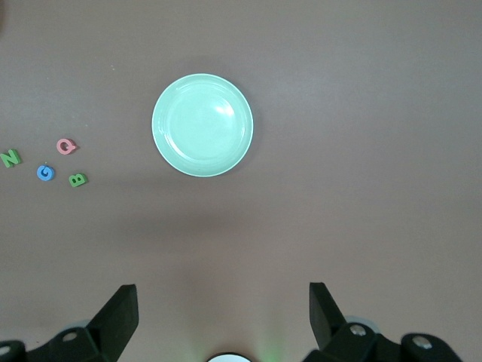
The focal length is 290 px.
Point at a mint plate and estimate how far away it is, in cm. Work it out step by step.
Position in the image: (202, 124)
Edges: (202, 73), (202, 176)
Size in pixels = 176 - 73 = 103 px
Real size ≈ 20.0 cm
Depth = focal length × real size / size in pixels = 290 × 20.0 / 103 = 56.3 cm
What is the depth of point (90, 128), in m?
0.599
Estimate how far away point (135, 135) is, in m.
0.599
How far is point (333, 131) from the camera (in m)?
0.590
